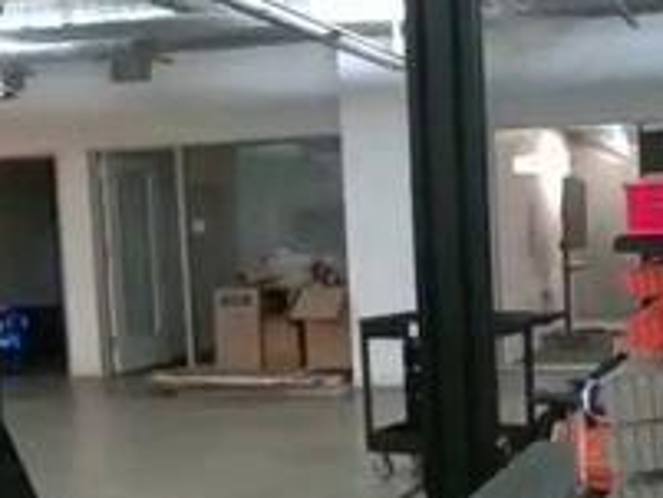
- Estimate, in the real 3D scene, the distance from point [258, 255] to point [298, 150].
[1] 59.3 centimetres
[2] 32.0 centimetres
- 1
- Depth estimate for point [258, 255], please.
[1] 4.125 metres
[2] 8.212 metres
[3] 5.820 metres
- 3
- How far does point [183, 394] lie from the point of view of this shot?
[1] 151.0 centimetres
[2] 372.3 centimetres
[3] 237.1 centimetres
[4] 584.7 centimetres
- 4
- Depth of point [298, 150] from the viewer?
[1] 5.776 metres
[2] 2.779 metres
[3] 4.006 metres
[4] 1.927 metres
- 1
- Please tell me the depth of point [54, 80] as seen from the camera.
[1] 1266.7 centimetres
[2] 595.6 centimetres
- 2
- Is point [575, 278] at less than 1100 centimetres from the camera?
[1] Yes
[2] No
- 1
